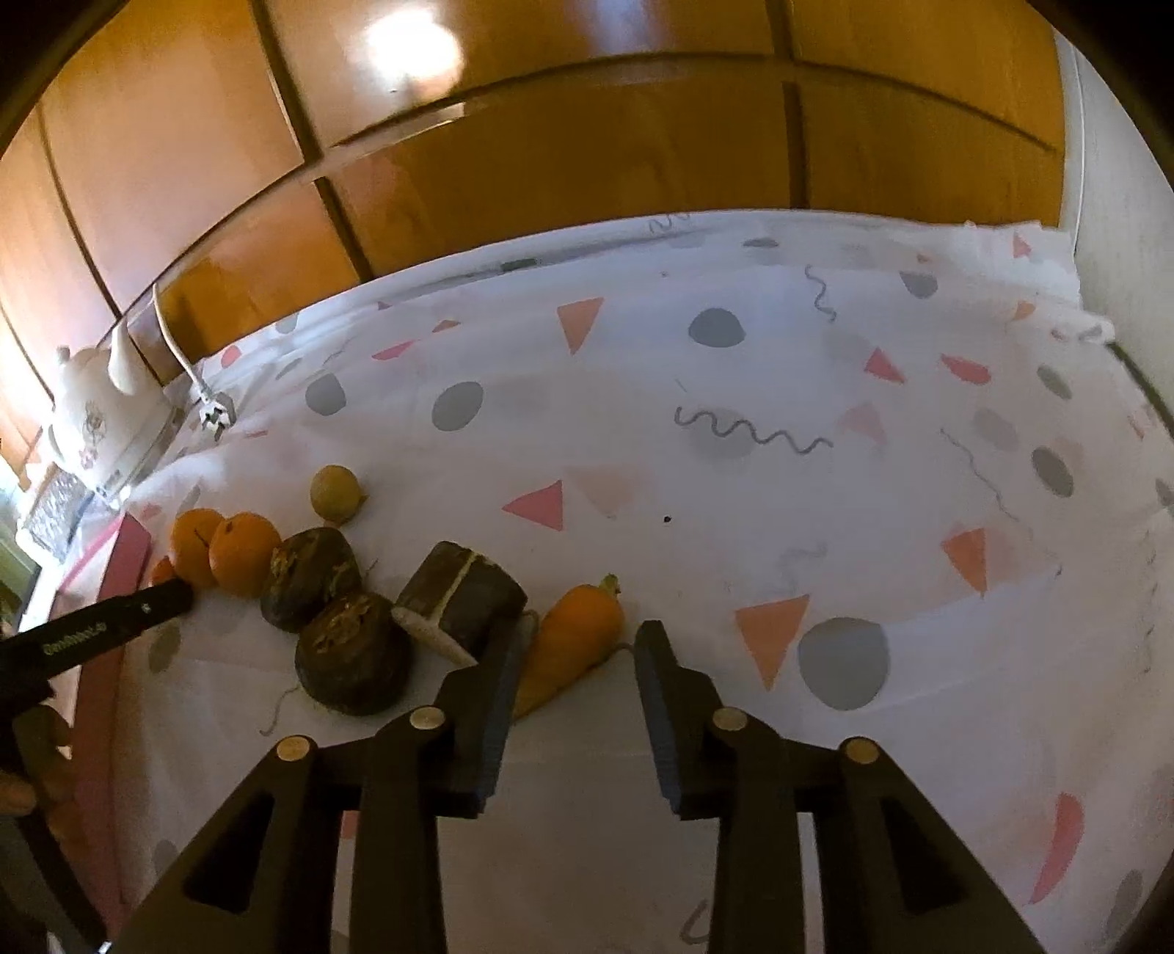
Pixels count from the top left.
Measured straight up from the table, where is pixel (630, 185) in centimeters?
Its height is 5.1 centimeters.
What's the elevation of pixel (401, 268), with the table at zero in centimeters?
Its height is 2.5 centimeters.
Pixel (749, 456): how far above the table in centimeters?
It's 0.0 centimeters up.
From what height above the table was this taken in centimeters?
It's 12.6 centimeters up.
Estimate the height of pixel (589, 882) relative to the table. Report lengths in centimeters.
Its height is 0.0 centimeters.
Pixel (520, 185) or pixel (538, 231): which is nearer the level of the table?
It's pixel (538, 231).
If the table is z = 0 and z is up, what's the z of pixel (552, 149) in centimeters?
It's 9.3 centimeters up.
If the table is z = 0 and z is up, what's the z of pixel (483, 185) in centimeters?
It's 7.5 centimeters up.
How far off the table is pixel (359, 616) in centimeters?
Its height is 1.9 centimeters.
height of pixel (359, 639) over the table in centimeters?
Its height is 1.9 centimeters.
